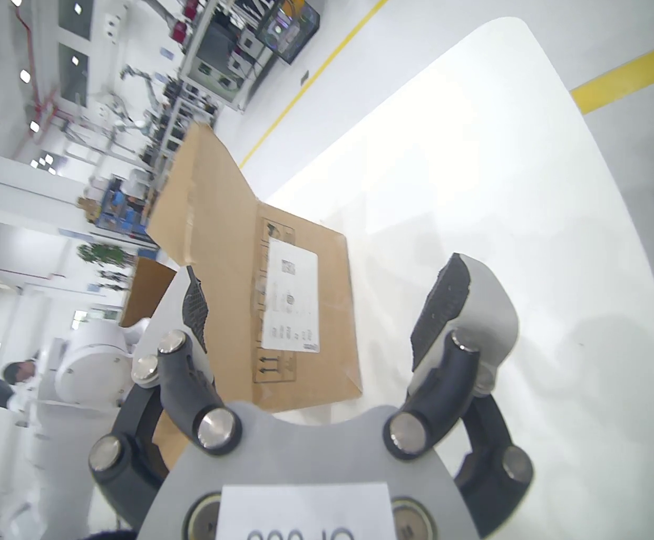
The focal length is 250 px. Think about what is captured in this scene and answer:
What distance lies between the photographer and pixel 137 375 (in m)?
0.075

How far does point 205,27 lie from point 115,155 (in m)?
3.715

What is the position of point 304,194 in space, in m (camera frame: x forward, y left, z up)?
(0.533, 0.052, 0.160)

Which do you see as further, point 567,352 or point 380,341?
point 380,341

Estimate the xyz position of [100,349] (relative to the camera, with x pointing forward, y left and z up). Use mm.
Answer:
(279, 266, -95)

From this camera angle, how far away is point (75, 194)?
5.396 m

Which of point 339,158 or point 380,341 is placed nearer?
point 380,341

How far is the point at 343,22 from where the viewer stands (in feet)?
5.906

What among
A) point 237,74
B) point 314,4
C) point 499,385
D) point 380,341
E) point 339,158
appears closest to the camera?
point 499,385

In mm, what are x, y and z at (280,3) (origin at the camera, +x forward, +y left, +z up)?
(1960, 413, 2342)

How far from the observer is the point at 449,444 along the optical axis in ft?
0.789

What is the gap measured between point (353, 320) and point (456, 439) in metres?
0.173

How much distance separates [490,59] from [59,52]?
316.86 inches

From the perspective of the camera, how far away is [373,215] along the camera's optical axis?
0.375 meters

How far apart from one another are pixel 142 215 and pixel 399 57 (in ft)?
19.955

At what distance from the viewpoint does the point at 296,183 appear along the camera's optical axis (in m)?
0.571

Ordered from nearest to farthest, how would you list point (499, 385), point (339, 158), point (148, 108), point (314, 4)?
point (499, 385)
point (339, 158)
point (314, 4)
point (148, 108)

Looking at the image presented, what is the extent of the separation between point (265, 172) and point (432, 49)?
1631 millimetres

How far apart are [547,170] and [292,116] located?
2352mm

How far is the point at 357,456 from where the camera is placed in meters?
0.057

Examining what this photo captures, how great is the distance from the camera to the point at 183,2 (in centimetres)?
274.5

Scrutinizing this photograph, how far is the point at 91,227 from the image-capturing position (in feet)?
18.162

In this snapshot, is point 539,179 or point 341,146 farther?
point 341,146
